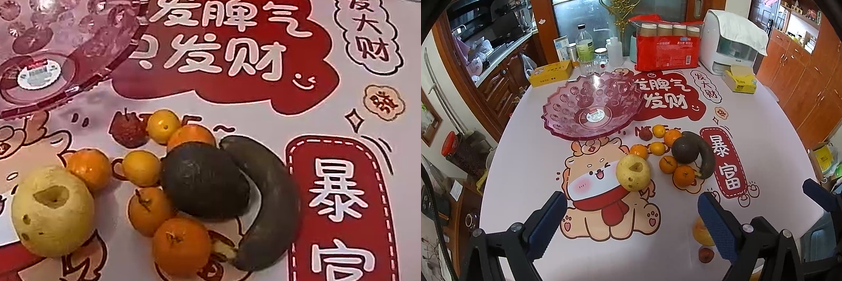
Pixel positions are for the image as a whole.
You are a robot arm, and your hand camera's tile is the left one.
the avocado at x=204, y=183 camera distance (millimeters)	339
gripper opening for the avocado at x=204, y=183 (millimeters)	75
